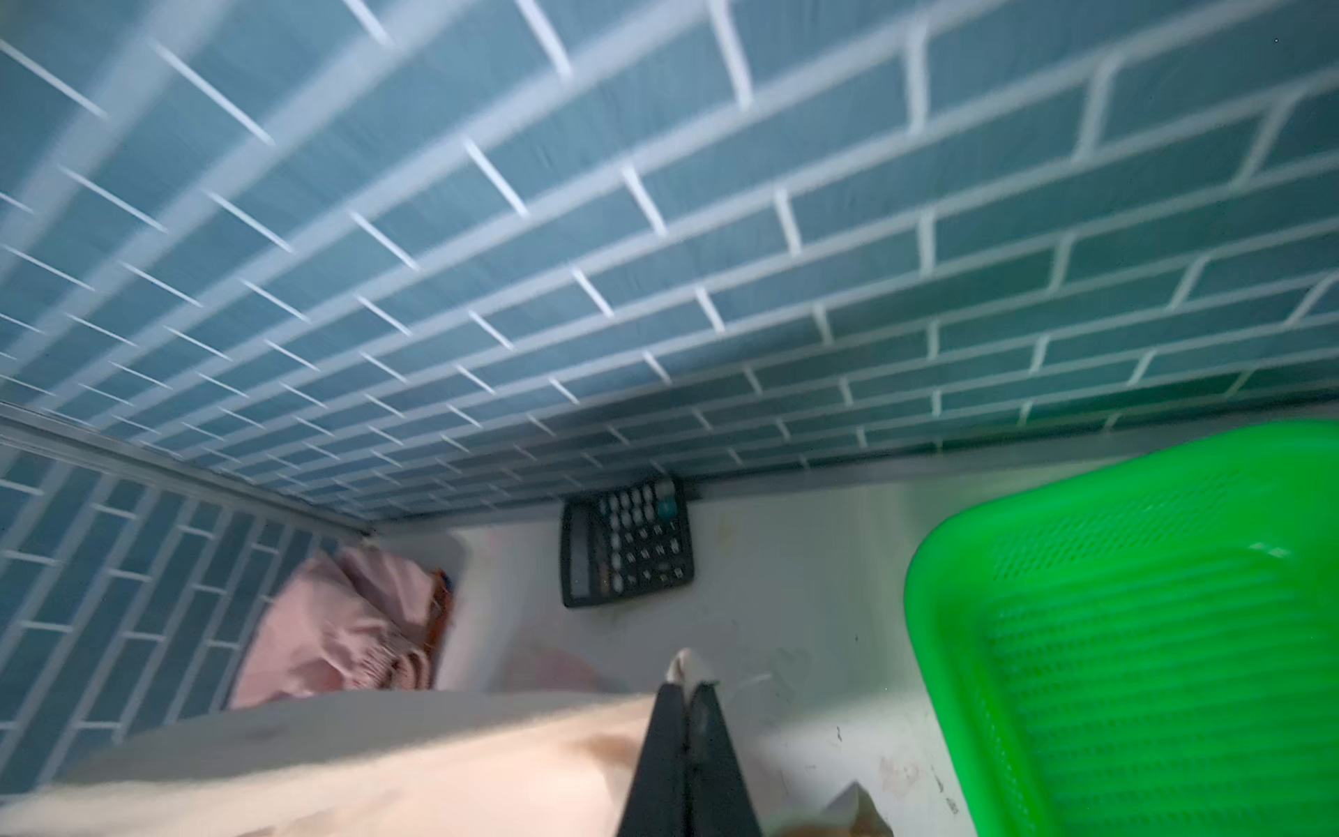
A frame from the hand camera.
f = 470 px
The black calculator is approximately 0.146 metres in width.
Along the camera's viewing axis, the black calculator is 0.521 metres out.
